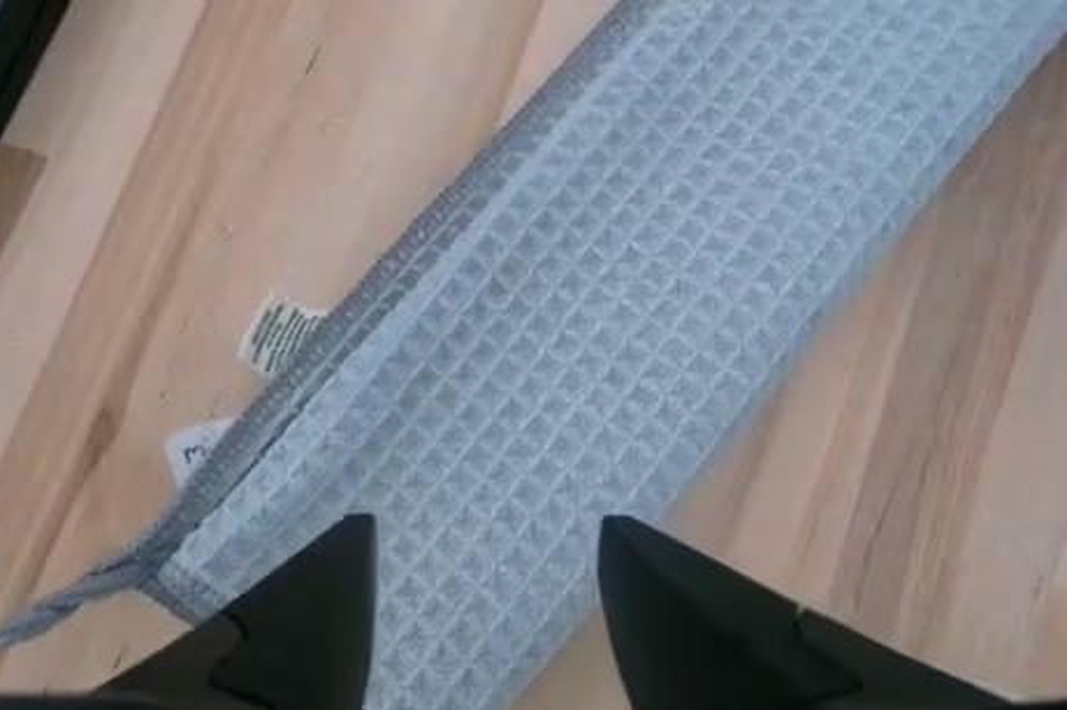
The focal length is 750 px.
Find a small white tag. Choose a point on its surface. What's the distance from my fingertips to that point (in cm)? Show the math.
Where the fingertips would meet: pixel (493, 556), depth ≈ 11.0 cm
Small white tag: pixel (286, 323), depth ≈ 19.2 cm
Forward = object depth - fingertip depth = 19.2 - 11.0 = 8.2 cm
Right of the fingertips ≈ -4.5 cm
Down from the fingertips ≈ -4.5 cm
Straight-line distance = sqrt(forward^2 + right^2 + down^2) = sqrt(8.2^2 + (-4.5)^2 + (-4.5)^2) = 10.4 cm
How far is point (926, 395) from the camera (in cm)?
17.8
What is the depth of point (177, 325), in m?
0.194
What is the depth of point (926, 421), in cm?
17.7
